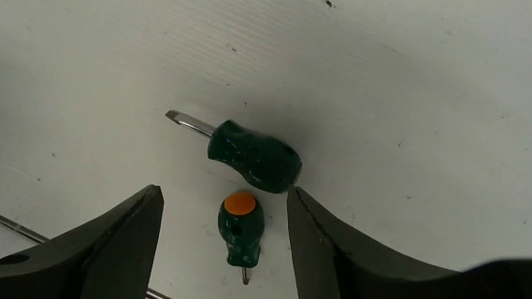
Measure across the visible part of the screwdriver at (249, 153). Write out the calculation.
True size ≈ 9.6 cm
Endpoints: (174, 110), (296, 180)
Size in pixels = √((296 - 174)² + (180 - 110)²) = 141 px
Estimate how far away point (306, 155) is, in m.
0.250
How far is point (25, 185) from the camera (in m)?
0.324
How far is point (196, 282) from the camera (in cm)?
33.4
